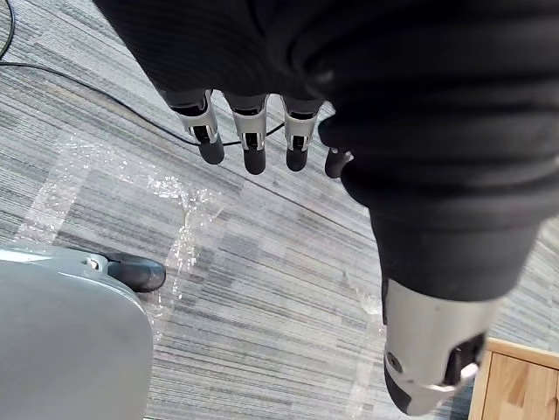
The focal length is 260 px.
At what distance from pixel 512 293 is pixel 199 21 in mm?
1415

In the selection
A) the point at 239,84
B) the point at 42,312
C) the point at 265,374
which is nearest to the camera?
the point at 239,84

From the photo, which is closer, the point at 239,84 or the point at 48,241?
the point at 239,84

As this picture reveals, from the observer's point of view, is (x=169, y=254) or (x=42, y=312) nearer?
(x=42, y=312)

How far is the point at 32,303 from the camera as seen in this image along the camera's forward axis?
192 millimetres

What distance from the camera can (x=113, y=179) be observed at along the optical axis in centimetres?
53.3

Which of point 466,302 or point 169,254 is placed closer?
point 466,302

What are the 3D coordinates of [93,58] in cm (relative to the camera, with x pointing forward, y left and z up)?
(52.4, 38.6, 31.9)

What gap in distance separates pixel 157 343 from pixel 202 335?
0.09m

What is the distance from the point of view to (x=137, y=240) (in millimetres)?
542

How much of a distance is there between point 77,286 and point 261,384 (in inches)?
21.34

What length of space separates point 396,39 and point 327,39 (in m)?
0.01

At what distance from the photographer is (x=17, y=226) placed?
0.47m

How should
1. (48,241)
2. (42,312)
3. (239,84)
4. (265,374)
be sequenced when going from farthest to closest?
(265,374) → (48,241) → (42,312) → (239,84)

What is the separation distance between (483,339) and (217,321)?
586mm

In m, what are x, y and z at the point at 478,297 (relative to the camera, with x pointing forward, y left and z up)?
(0.067, -0.049, -0.020)

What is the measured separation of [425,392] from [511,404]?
0.94m

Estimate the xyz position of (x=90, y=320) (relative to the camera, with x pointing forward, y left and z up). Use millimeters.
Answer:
(209, 156, -81)

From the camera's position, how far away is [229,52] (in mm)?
78

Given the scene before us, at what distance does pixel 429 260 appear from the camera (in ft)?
0.22

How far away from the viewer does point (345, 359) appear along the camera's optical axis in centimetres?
71.5

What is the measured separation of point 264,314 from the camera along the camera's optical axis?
63.4 centimetres

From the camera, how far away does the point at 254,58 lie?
7.9 cm
